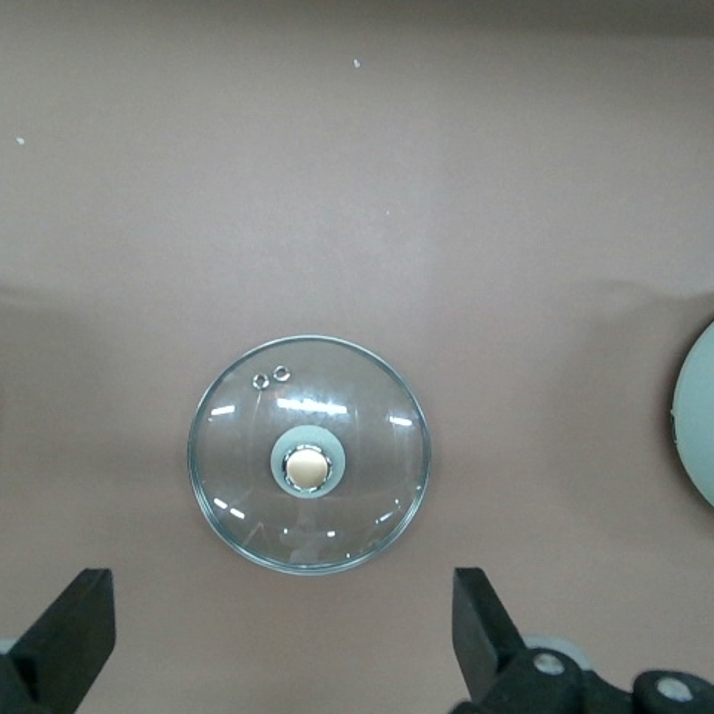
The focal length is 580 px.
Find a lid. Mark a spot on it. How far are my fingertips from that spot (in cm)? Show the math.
Where the fingertips would meet: pixel (285, 581), depth ≈ 16.4 cm
Lid: pixel (308, 445), depth ≈ 53.8 cm
Forward = object depth - fingertip depth = 53.8 - 16.4 = 37.4 cm
Right of the fingertips ≈ -0.2 cm
Down from the fingertips ≈ 1.4 cm
Distance = sqrt(forward^2 + right^2 + down^2) = sqrt(37.4^2 + (-0.2)^2 + 1.4^2) = 37.4 cm
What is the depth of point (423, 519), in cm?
57.8
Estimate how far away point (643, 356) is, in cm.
57.3
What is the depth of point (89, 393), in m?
0.568
